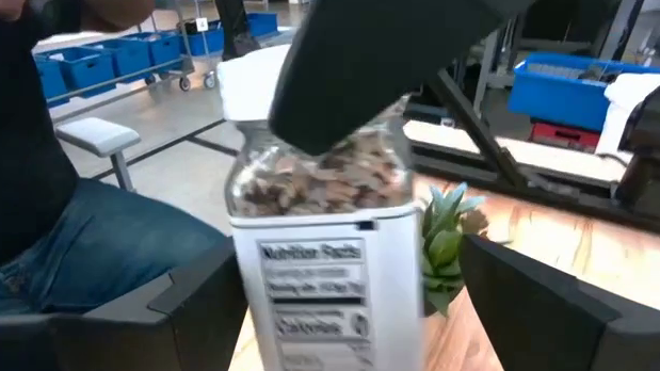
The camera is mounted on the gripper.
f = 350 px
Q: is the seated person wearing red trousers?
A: No, they're blue jeans.
Q: As seen in the photo, which lies farther from the camera: the spot at 309,148 or the spot at 214,225? Answer in a sentence.
A: I think the spot at 214,225.
Q: From the camera, how far is the spot at 342,191? Tell me briefly.
A: About 7.0 centimetres from the camera.
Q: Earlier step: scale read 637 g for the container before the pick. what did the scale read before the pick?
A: The scale read 637 g before the pick.
Q: Tell me how far into the scene the shaker at 321,249 sits, measured from the camera. Tell me briefly.
A: Close to 7.4 centimetres.
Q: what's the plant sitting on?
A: It's on a light wooden tabletop.
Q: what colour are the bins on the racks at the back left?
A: Blue
